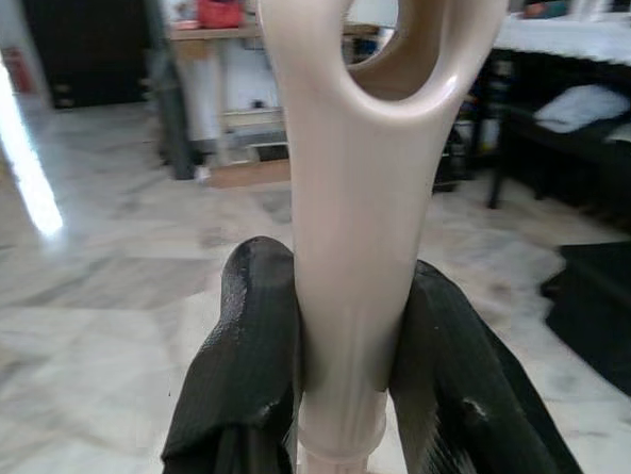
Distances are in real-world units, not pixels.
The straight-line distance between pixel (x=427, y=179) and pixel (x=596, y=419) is 114.5 cm.
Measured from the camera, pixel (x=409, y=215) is 6.5 cm away.
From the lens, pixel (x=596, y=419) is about 94.9 cm away.
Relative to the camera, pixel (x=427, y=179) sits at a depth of 6.5 cm.
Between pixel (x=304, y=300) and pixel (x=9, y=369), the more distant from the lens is pixel (x=9, y=369).
